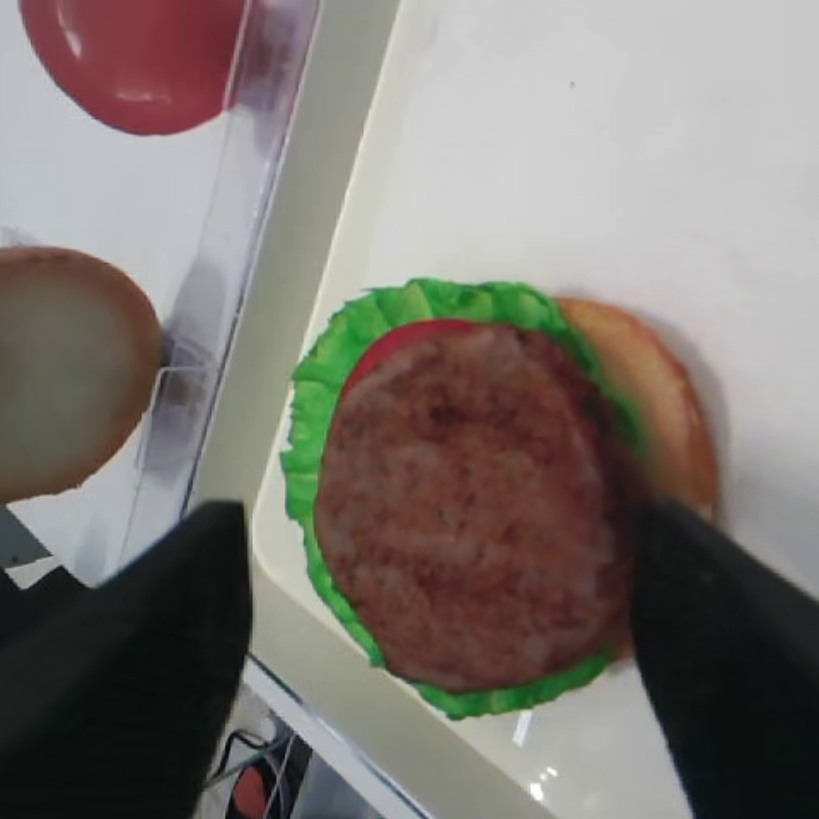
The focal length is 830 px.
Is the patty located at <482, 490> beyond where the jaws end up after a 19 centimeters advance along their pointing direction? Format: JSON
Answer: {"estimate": false}
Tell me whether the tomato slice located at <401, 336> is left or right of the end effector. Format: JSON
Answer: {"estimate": "left"}
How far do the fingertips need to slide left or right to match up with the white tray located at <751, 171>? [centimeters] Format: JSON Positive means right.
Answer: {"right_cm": 7.5}
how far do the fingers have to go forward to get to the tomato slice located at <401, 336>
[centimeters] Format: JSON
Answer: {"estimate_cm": 10.6}
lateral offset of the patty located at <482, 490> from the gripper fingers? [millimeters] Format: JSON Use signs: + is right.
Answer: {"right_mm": 10}
